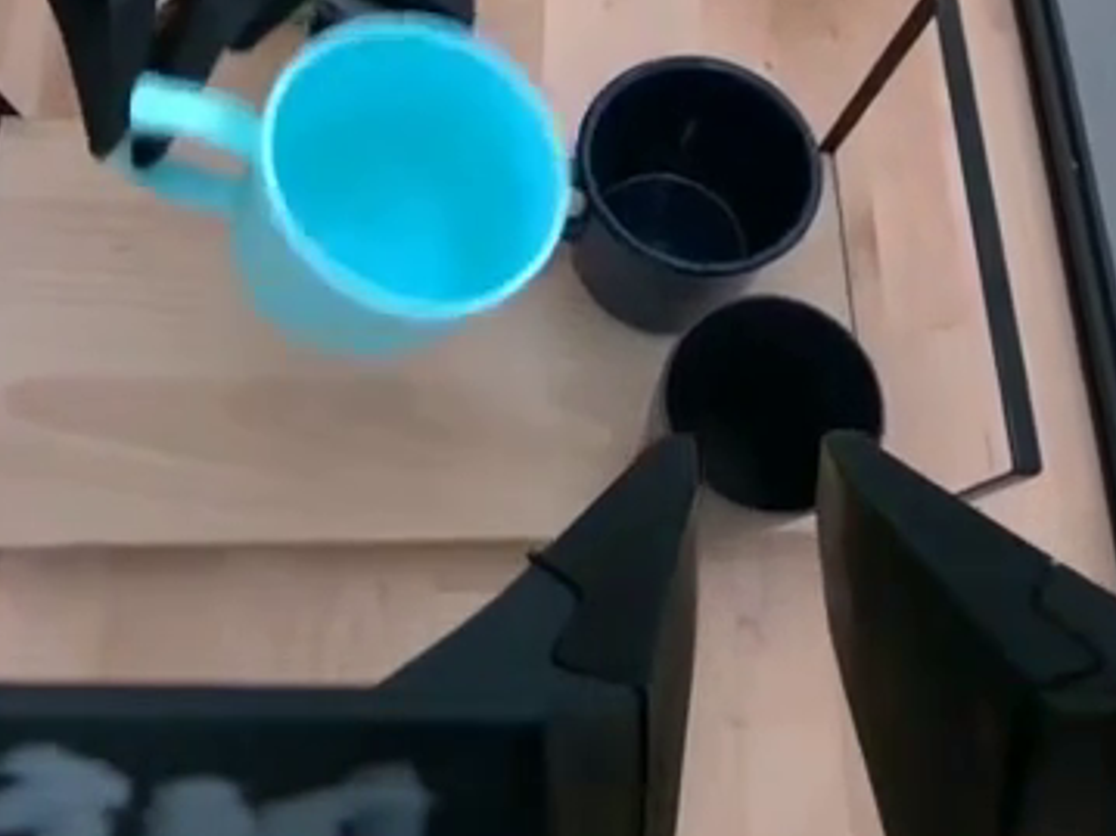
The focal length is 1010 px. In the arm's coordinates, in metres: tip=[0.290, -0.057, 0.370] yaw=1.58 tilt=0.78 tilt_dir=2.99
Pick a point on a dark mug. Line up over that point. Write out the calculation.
Dark mug: at (694, 197)
Going straight down, the gripper lands at: (550, 677)
Error right in the picture: about 0.058 m
Error up in the picture: about 0.223 m
Picture right, in the arm's axes = (cos(yaw), sin(yaw)) = (cos(1.58), sin(1.58)) = (-0.009, 1.000)
Picture up, in the arm's axes = (-sin(yaw), cos(yaw)) = (-1.000, -0.009)
Move = error right * picture right + error up * picture up = 0.058 * (-0.009, 1.000) + 0.223 * (-1.000, -0.009) = (-0.224, 0.056) m
Goal = tip + move = (0.290, -0.057) + (-0.224, 0.056) = (0.066, -0.001) m
Length of the move = sqrt((-0.224)^2 + 0.056^2) = 0.231 m
Lined up before the move (within 0.02 m)? 0.231 >= 0.02, so no
